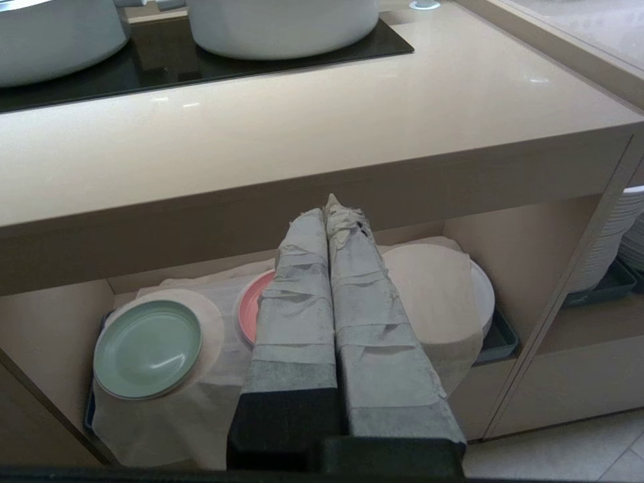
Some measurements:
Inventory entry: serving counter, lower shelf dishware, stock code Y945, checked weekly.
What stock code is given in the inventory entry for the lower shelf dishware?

Y945

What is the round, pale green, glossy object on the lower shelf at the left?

A plate

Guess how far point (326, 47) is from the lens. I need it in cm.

62.4 cm

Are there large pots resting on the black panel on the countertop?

Yes, there are.

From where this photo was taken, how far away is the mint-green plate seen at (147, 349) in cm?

73.6 cm

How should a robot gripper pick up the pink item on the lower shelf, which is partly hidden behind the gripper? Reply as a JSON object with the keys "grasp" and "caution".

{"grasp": "Move to get a clear view, then pinch it gently by its exposed rim", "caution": "Use light force and keep clear of the overhanging counter and neighbouring plates"}

